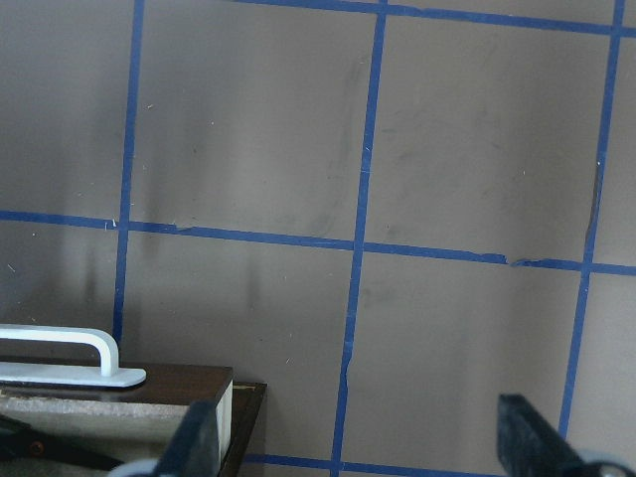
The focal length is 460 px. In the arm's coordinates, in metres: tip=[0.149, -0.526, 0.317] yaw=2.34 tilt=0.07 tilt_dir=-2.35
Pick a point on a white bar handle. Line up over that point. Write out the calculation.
White bar handle: at (97, 338)
Going straight down, the gripper lands at: (335, 285)
Offset right in the image ~ -0.188 m
Offset up in the image ~ -0.021 m
Image right, in the arm's axes = (cos(yaw), sin(yaw)) = (cos(2.34), sin(2.34)) = (-0.696, 0.718)
Image up, in the arm's axes = (-sin(yaw), cos(yaw)) = (-0.718, -0.696)
Move = offset right * image right + offset up * image up = -0.188 * (-0.696, 0.718) + (-0.021) * (-0.718, -0.696) = (0.146, -0.120) m
Goal = tip + move = (0.149, -0.526) + (0.146, -0.120) = (0.295, -0.646) m
Distance to move = sqrt(0.146**2 + (-0.120)**2) = 0.189 m
Already lined up (within 0.02 m)? 0.189 >= 0.02, so no
